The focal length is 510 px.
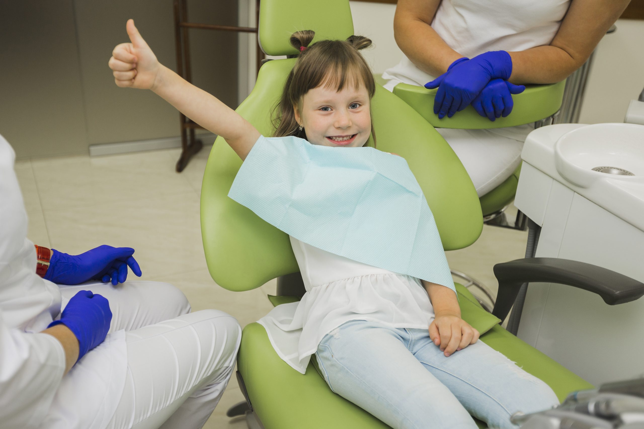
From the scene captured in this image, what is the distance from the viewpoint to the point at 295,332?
972 mm

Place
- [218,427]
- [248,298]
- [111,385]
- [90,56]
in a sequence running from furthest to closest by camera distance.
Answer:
[90,56] → [248,298] → [218,427] → [111,385]

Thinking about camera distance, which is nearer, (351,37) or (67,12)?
(351,37)

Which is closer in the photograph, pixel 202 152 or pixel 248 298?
pixel 248 298

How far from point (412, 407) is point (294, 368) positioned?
234 millimetres

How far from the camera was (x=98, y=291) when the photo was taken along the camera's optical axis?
1021 mm

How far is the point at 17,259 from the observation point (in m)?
0.69

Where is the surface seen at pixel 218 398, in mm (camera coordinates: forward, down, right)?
(992, 357, -201)

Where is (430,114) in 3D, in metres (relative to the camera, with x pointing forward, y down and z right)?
(1.24, -0.24, 0.26)

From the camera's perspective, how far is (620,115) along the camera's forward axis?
2.92m

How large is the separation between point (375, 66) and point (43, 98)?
1.72 meters

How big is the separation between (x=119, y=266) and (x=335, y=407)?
551mm

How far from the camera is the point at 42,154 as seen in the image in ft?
8.78

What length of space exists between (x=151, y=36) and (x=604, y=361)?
251 cm

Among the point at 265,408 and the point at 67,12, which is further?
the point at 67,12

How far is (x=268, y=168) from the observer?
3.05ft

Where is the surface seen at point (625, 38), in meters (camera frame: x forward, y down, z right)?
(2.69, -0.93, 1.60)

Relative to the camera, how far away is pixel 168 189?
2465 mm

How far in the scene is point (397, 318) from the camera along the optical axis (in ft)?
2.97

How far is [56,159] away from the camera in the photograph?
8.79ft

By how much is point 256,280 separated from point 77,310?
1.03ft

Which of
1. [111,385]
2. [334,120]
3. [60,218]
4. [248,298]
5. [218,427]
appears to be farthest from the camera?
[60,218]

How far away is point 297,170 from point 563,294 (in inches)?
21.8
